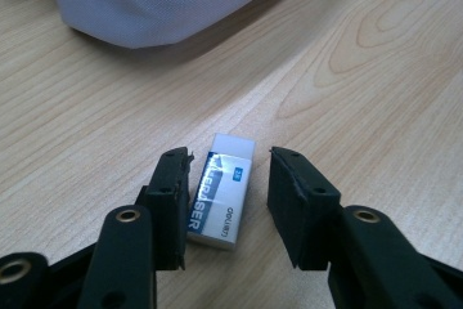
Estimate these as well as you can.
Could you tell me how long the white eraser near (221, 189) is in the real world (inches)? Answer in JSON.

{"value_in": 1.8}

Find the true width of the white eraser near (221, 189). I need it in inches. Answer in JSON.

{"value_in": 0.7}

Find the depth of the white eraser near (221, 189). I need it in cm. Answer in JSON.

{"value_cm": 10.5}

